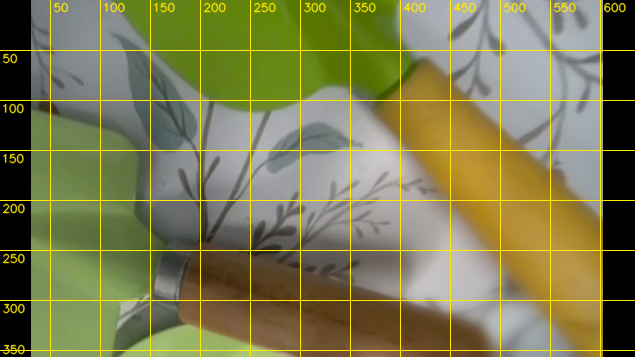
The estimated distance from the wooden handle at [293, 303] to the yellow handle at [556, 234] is 6.5cm.
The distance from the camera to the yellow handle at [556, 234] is 10.6cm.
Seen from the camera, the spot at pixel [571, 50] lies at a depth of 12.4cm.
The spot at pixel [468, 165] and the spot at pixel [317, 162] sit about 3.8cm from each other.
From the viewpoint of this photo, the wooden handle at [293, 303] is 9.7cm away.
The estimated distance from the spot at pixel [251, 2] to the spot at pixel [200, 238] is 6.4cm.
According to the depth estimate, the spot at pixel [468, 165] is 10.5cm from the camera.
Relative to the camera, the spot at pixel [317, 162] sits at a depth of 11.6cm.
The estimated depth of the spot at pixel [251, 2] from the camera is 9.8cm.
